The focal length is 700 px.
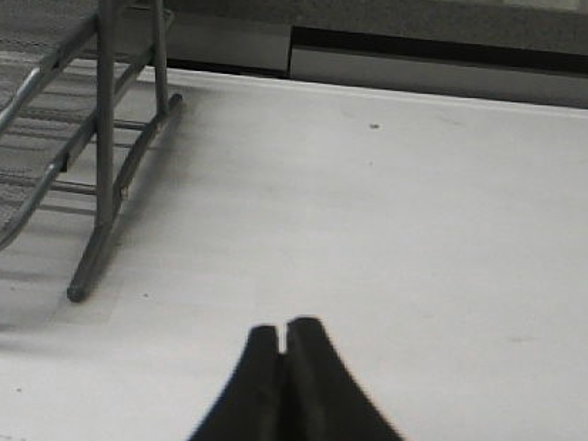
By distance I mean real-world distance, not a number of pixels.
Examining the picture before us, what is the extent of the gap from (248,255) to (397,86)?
0.32 metres

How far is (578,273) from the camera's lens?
45.2cm

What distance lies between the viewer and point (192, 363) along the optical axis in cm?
35.4

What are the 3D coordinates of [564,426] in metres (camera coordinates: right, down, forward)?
(0.128, 0.097, 0.344)

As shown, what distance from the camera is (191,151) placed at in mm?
546

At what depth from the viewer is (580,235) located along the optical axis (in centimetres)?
49.1

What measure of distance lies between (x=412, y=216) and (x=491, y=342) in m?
0.13

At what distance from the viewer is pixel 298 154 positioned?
0.56 metres

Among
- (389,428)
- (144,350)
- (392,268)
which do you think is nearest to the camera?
(389,428)

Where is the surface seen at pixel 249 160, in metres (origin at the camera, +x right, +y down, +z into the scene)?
(-0.034, -0.047, 0.541)

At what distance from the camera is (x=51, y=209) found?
1.501 ft

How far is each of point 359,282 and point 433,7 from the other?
323 millimetres

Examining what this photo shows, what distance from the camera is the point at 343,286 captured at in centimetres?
41.8

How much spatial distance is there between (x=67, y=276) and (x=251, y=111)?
0.27 metres

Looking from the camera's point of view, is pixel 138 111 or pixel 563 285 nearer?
pixel 563 285

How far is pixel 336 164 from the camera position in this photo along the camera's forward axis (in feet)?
1.80

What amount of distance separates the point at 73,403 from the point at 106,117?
16.0cm

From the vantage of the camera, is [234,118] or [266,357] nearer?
[266,357]

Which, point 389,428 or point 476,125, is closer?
point 389,428

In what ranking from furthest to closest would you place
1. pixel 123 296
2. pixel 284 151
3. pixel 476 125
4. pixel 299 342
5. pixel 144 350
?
pixel 476 125 > pixel 284 151 > pixel 123 296 > pixel 144 350 > pixel 299 342

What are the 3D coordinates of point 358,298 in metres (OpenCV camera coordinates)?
(0.037, 0.045, 0.410)

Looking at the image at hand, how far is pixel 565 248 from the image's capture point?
1.560ft

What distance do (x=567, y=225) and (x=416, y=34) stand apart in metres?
0.24
